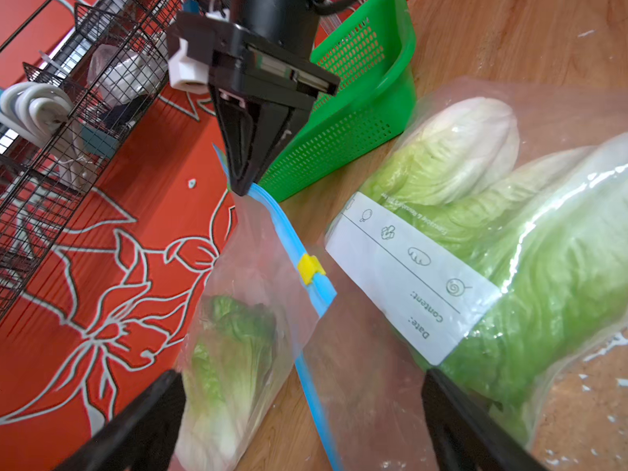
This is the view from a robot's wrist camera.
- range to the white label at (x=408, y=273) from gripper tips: 99 mm
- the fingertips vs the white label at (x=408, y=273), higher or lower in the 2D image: lower
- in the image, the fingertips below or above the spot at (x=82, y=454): above
